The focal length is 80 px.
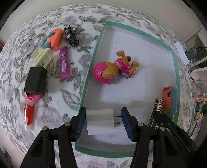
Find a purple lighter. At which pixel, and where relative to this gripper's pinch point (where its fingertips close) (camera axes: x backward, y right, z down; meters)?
[64, 63], offset (-0.012, -0.079, -0.087)

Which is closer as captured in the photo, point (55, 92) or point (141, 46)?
point (55, 92)

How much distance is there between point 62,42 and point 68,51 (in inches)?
1.66

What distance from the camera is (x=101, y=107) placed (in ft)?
0.472

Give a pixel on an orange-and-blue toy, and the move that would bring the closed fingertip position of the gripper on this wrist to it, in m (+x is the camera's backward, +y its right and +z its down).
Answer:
[54,38], offset (-0.010, -0.120, -0.159)

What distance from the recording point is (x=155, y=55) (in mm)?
177

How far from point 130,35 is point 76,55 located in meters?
0.159

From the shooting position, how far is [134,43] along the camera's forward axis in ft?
0.575

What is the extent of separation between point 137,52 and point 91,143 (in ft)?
0.752

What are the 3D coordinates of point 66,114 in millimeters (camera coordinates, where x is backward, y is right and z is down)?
(-138, -71, 49)

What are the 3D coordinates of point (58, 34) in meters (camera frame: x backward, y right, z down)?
(-0.144, -0.114, -0.140)

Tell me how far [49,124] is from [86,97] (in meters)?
0.105

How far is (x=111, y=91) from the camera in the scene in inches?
5.91

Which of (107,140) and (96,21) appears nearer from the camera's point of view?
(107,140)

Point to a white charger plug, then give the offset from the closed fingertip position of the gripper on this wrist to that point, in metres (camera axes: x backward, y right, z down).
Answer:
(99, 120), offset (0.021, -0.005, 0.011)

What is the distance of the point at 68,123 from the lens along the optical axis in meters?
0.076

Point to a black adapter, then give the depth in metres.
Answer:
(35, 80), 0.104 metres

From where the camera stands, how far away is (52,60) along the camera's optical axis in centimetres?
15.3

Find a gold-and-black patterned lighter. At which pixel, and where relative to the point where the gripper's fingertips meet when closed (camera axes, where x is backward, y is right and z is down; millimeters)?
(157, 109), offset (-6, 115, 10)

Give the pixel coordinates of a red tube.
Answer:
(28, 112)

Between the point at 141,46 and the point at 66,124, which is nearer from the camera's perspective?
the point at 66,124

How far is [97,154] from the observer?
0.104 meters

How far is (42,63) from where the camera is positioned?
0.407 ft
